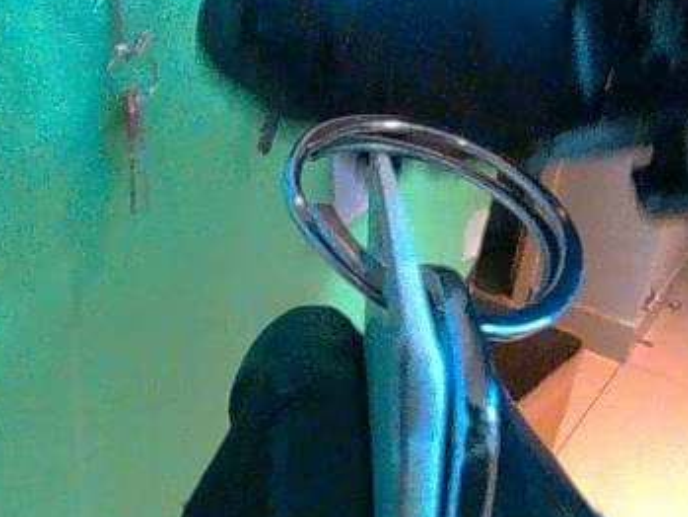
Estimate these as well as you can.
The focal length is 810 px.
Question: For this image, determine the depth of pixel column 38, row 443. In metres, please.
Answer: 0.338

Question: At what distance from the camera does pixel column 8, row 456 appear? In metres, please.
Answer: 0.326

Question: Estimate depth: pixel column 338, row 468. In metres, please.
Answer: 0.066

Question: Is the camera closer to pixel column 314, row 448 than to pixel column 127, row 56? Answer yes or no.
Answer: yes

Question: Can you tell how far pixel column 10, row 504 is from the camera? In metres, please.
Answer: 0.336

